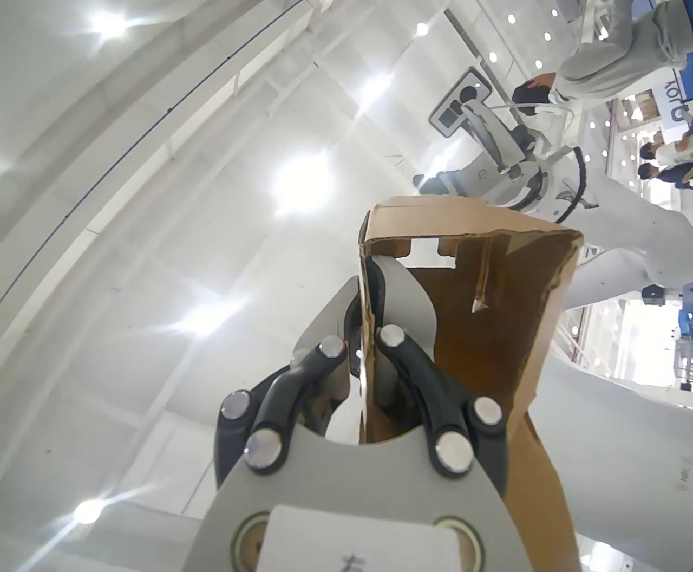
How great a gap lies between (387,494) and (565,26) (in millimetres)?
7607

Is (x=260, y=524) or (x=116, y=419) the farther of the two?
(x=116, y=419)

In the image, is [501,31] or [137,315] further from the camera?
[501,31]

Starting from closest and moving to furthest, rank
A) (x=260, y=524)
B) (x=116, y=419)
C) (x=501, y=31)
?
1. (x=260, y=524)
2. (x=116, y=419)
3. (x=501, y=31)

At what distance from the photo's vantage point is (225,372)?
3.82m

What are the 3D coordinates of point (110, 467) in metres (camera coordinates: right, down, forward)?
(-3.654, 2.882, 3.227)

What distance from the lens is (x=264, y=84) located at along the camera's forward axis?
3.78 meters

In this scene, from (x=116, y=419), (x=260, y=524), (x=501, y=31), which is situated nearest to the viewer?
(x=260, y=524)

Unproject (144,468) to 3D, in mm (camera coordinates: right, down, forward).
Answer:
(-3439, 3160, 3618)

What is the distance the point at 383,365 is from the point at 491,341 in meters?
0.10

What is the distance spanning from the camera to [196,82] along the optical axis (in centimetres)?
343.7

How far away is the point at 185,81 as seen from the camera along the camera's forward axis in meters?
3.40

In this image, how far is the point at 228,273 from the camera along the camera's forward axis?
3.76 metres

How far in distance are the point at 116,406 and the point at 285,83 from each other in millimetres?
5417

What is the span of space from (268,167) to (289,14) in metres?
2.50

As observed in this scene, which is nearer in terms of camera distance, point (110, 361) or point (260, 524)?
point (260, 524)

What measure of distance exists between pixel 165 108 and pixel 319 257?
2985 mm

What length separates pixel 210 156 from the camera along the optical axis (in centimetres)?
374.0

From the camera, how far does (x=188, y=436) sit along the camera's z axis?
12.483ft

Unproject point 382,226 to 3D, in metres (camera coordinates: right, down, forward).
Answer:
(0.011, -0.020, 0.118)

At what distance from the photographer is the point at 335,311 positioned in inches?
4.06

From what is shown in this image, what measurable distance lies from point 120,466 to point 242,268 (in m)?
3.50

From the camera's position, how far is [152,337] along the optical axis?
3.60 meters
